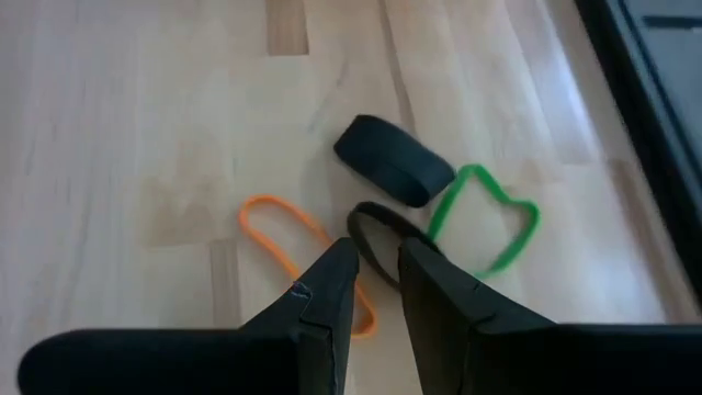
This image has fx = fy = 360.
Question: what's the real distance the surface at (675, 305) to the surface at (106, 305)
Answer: ~266 mm.

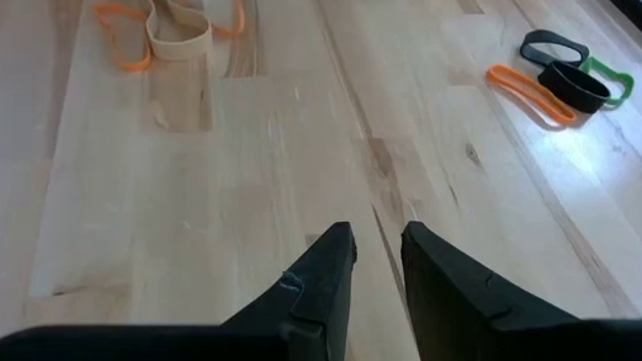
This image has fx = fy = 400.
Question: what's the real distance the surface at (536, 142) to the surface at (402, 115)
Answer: ~104 mm.

